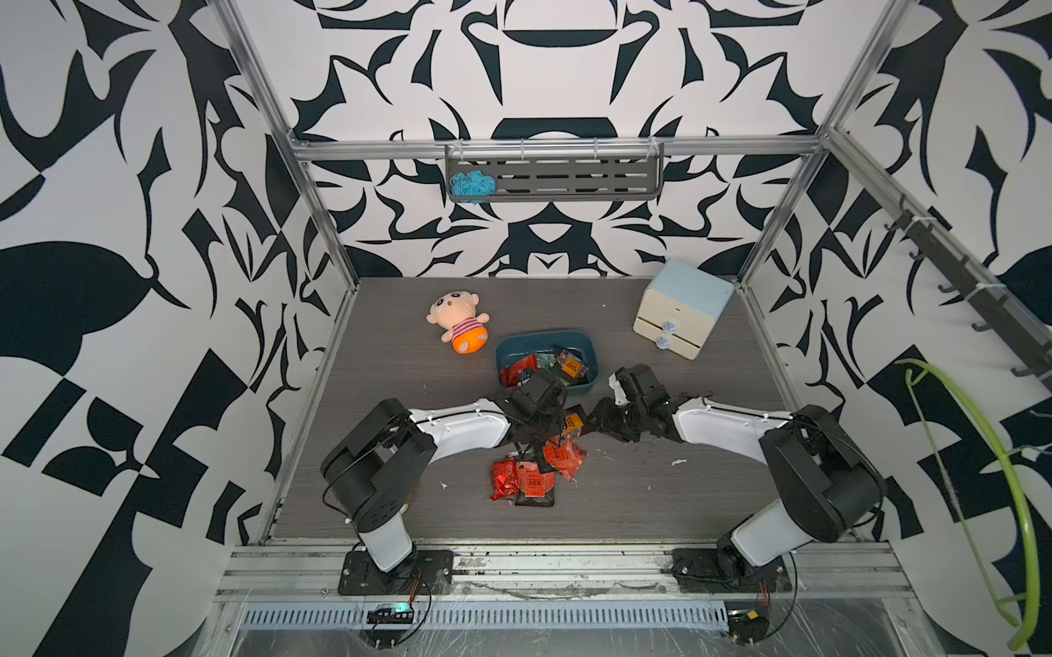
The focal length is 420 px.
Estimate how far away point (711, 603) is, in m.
0.727
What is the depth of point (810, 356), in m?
1.000
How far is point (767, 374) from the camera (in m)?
1.034
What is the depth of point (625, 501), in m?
0.842
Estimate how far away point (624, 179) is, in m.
1.020
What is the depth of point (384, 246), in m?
1.177
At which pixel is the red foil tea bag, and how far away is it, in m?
(504, 483), 0.823 m
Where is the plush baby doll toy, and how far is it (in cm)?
(455, 311), 104.7 cm
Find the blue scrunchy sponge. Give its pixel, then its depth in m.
(473, 184), 0.920 m
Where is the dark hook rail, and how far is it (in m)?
(922, 233), 0.683 m
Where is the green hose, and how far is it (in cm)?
(910, 374), 72.1 cm
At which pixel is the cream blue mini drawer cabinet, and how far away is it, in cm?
(678, 311), 97.3 cm
